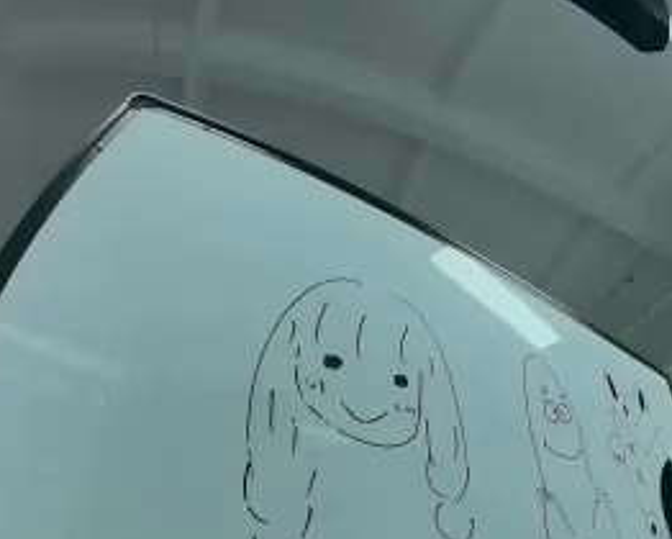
Measured from the camera, the spot at pixel 209,268 is 0.37 m away.
Measured from the camera, the spot at pixel 344,93 is 1.77 m away.
Measured from the camera, the spot at pixel 580,186 is 1.68 m away.
Measured from the camera, the spot at pixel 334,83 is 1.75 m away.
Measured from the camera, the spot at pixel 198,257 is 0.37 m away.
Measured from the camera, the spot at pixel 445,139 is 1.77 m away.
The spot at pixel 652,134 appears at a camera distance of 1.42 m.
